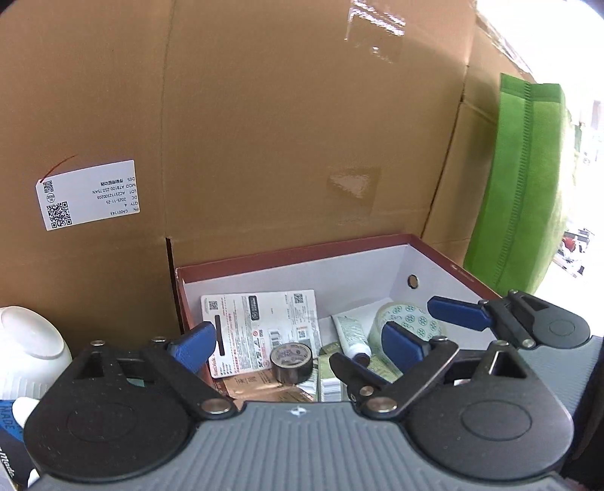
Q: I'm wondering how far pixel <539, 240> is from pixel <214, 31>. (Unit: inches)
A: 15.6 inches.
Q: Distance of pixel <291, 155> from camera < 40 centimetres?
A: Yep.
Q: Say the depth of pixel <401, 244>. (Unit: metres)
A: 0.334 metres.
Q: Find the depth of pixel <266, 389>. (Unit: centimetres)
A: 21.5 centimetres.
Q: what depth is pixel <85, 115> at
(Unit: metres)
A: 0.118 metres.
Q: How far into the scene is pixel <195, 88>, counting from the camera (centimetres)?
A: 14.7 centimetres.
